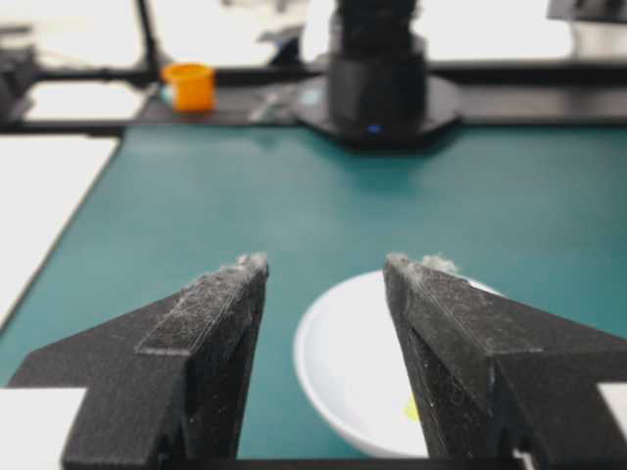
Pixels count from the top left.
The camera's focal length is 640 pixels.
### Taking 1100 mm as the threshold, is the orange cup at column 191, row 87 beyond it from the camera? Return JSON.
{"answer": false}

### Is it more than 300 mm from the camera to the bowl at column 353, row 363? Return JSON.
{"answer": true}

### The spot at pixel column 313, row 416 is how far from the camera? (in mm) Return JSON.
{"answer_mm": 448}

